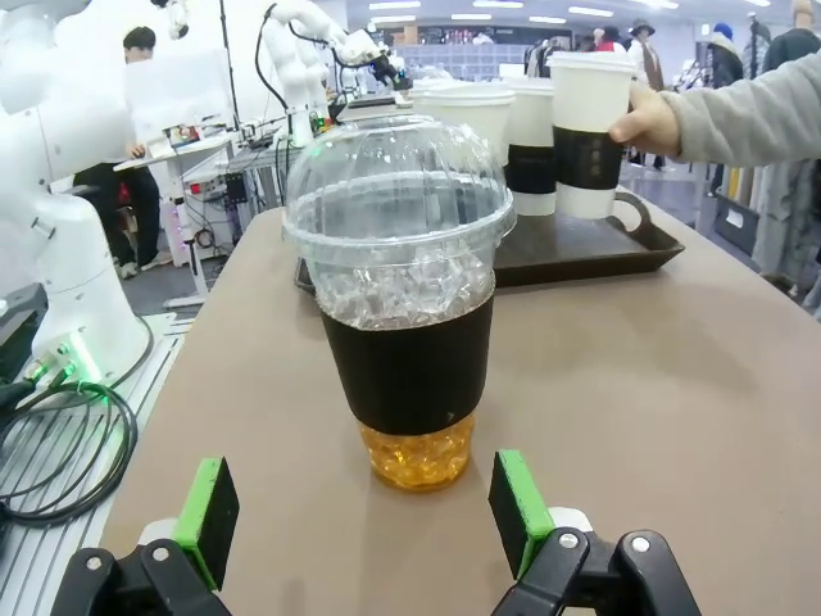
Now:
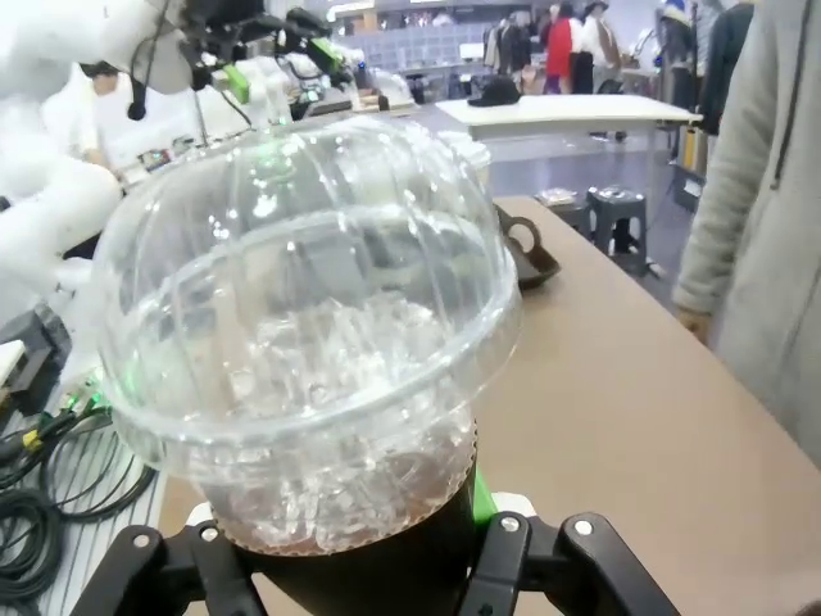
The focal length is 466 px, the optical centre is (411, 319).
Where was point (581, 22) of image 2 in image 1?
[626, 46]
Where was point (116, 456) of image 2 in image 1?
[81, 446]
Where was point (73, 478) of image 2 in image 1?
[28, 466]
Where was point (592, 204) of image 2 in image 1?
hidden
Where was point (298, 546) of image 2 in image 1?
moved
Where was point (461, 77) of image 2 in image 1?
hidden
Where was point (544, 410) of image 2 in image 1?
[709, 419]
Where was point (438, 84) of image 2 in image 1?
hidden
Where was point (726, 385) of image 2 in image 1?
out of view
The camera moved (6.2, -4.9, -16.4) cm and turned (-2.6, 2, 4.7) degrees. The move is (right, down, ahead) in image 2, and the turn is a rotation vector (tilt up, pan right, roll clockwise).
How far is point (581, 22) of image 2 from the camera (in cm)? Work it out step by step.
Same point in image 1: (626, 46)
Lens distortion: too large to triangulate
Depth ≈ 442.1 cm
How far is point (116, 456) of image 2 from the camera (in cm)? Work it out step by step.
Same point in image 1: (81, 446)
Lens distortion: too large to triangulate
Depth ≈ 61.1 cm
